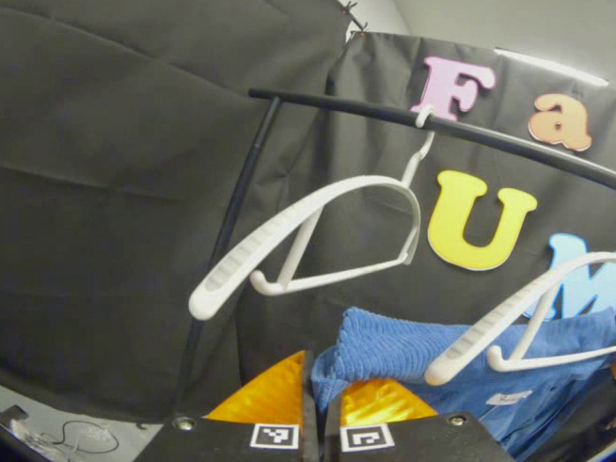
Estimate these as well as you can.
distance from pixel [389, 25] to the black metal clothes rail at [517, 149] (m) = 2.690
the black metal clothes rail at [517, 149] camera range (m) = 0.220
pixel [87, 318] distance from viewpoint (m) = 0.644
